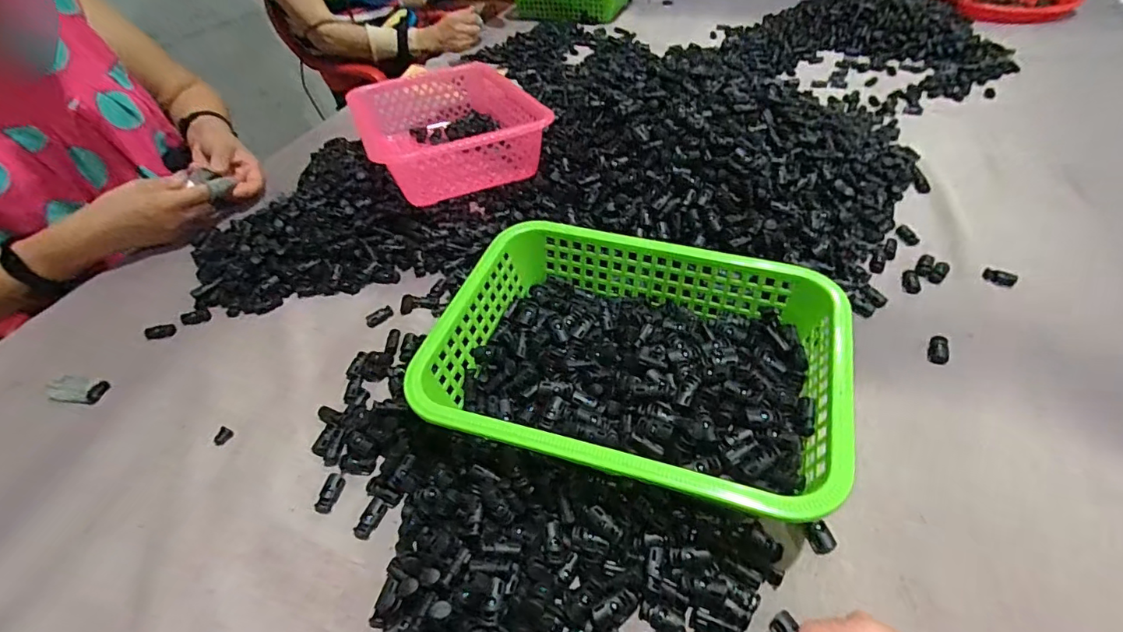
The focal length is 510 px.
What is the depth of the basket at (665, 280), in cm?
40.7
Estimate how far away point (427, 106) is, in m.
0.632
